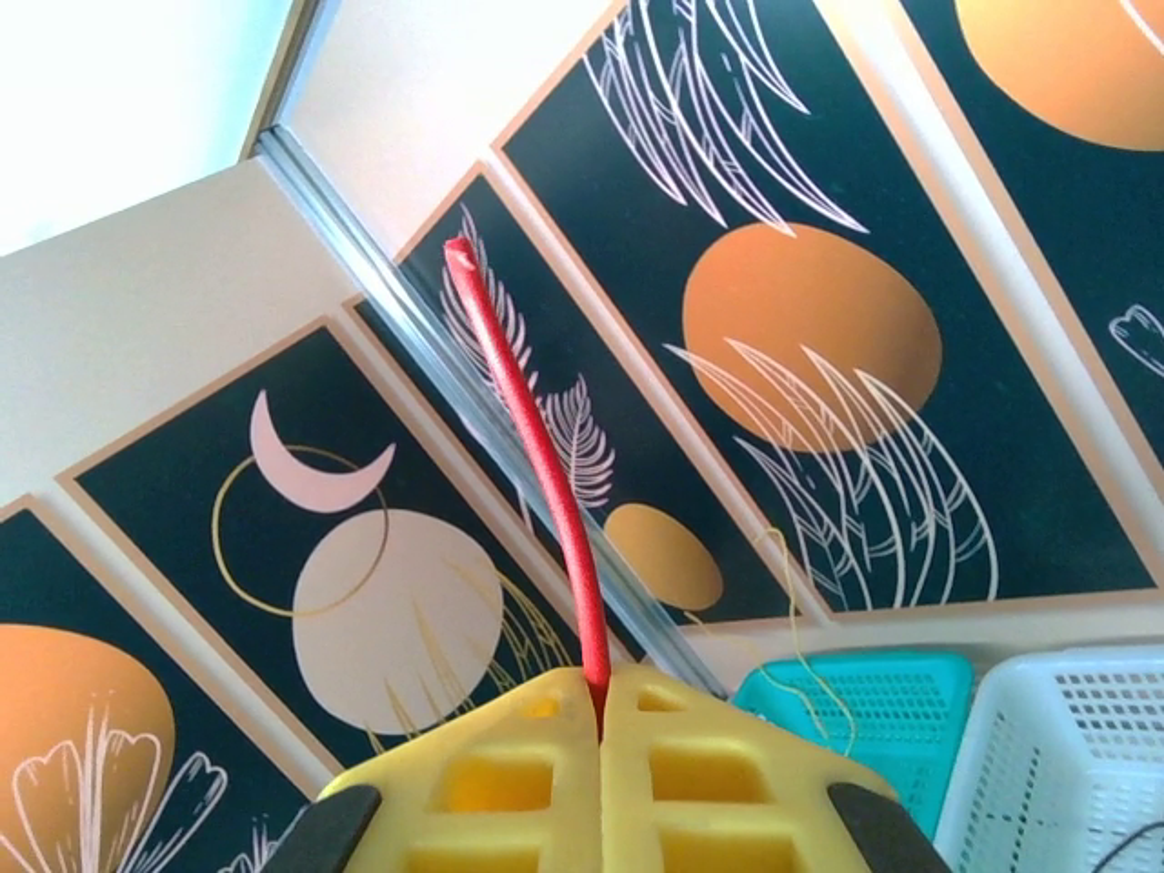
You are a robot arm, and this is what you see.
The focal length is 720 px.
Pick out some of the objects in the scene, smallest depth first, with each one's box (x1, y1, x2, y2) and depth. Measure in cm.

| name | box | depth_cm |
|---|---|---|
| white plastic basket | [935, 646, 1164, 873] | 59.4 |
| teal plastic basket | [733, 651, 973, 838] | 70.8 |

